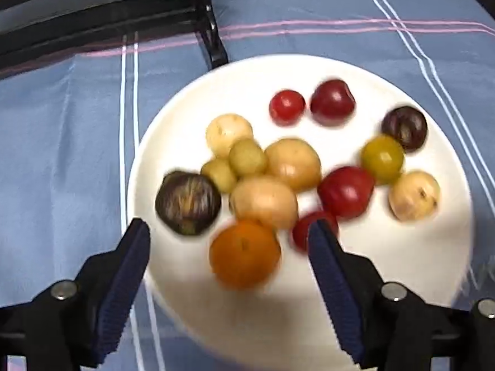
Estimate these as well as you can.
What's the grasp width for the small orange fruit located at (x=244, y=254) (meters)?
0.044 m.

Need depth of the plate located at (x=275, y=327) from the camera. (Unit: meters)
0.193 m.

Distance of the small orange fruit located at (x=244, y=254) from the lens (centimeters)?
19.4 cm.

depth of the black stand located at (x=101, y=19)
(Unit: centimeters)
32.0 cm.

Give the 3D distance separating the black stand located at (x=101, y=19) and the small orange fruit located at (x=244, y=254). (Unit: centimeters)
26.5 cm.

